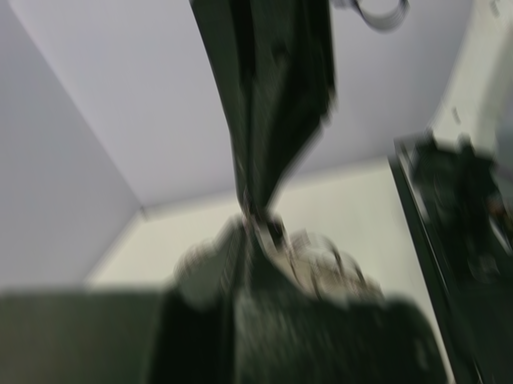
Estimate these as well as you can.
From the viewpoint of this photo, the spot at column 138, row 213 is 96 cm away.
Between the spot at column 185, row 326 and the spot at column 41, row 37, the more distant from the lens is the spot at column 41, row 37.
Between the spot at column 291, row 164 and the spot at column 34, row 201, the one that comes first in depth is the spot at column 291, row 164.
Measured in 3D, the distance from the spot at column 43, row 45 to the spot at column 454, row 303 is 96 cm.
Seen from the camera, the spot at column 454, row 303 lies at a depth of 38 cm.
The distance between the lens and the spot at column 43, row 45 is 74 cm.
